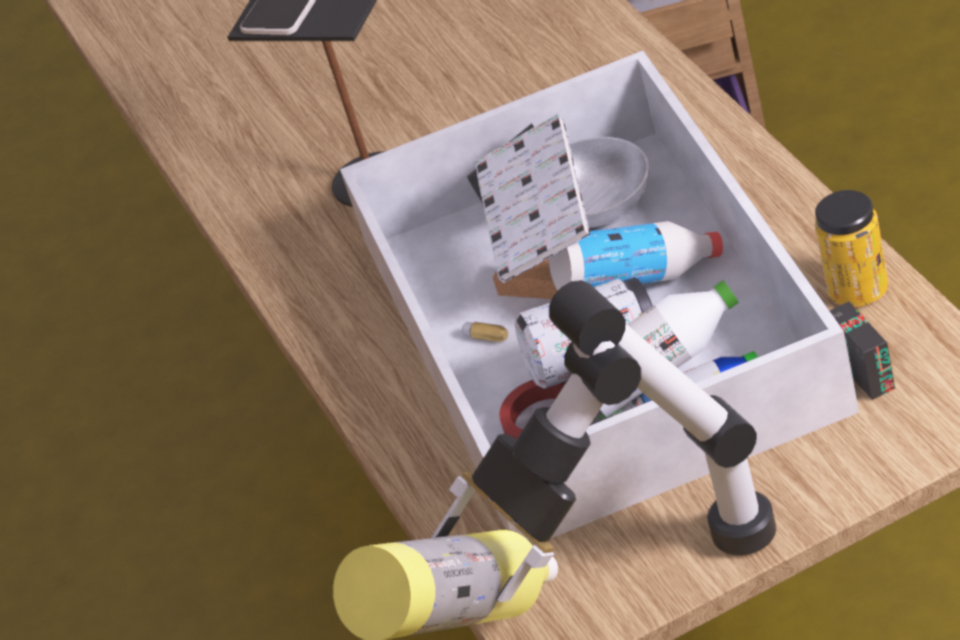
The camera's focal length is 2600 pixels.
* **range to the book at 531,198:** 3.00 meters.
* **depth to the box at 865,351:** 2.77 meters.
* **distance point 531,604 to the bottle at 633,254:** 0.54 meters.
